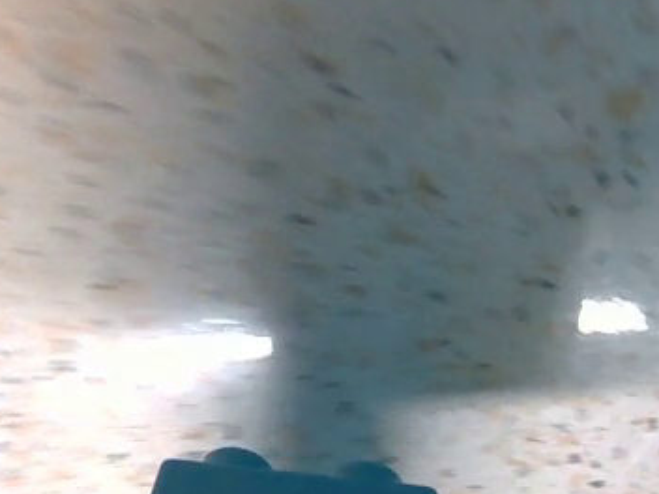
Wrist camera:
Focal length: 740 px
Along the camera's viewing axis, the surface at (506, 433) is 10.8 cm out.
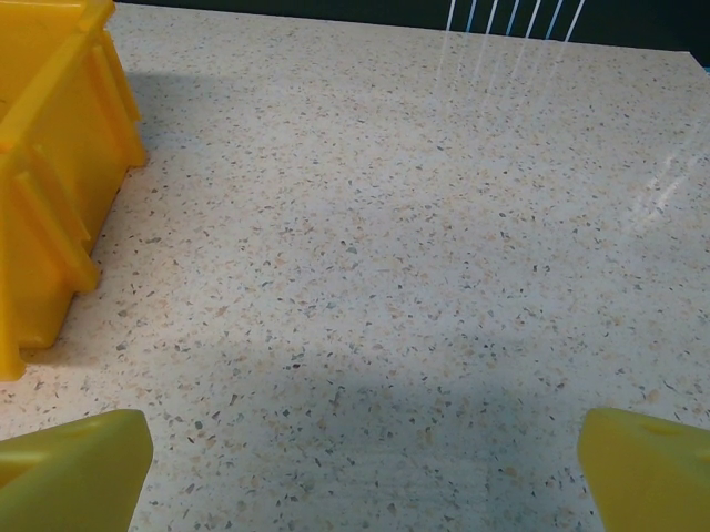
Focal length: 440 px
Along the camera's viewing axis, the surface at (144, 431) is 9.2 cm out.
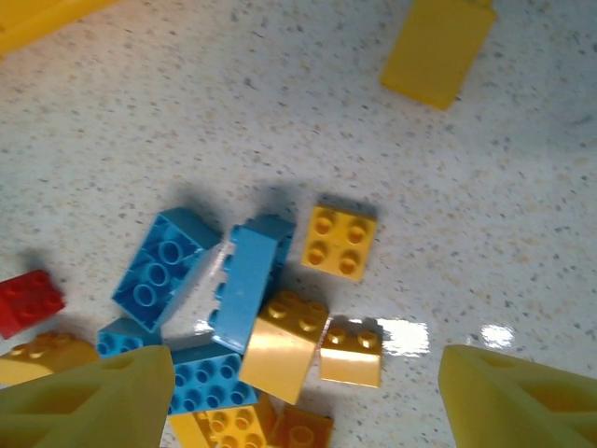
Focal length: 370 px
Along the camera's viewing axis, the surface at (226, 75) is 18.5 cm out.
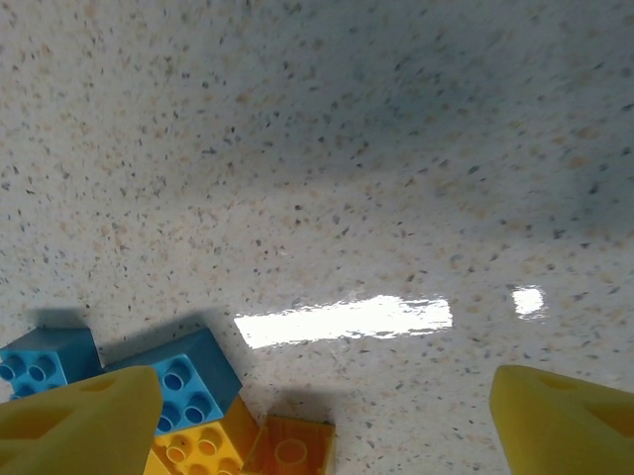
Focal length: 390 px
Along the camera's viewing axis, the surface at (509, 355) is 14.1 cm out.
